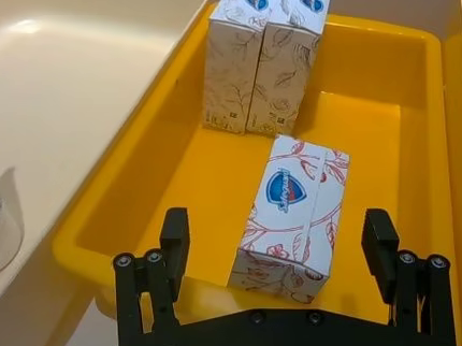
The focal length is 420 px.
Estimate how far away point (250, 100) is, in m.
0.30
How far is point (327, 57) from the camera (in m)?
0.34
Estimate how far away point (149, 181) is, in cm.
26.3
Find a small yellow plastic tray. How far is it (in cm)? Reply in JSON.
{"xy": [372, 121], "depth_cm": 34.7}
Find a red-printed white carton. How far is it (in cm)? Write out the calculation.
Location: (290, 214)
Endpoints: (275, 294), (315, 145)
Span in the image = sqrt((315 - 275)^2 + (294 - 145)^2) = 154 px
Real span ≈ 6.5 cm
Distance = focal length * real span / span in the image = 420 * 6.5 / 154 = 17.7 cm
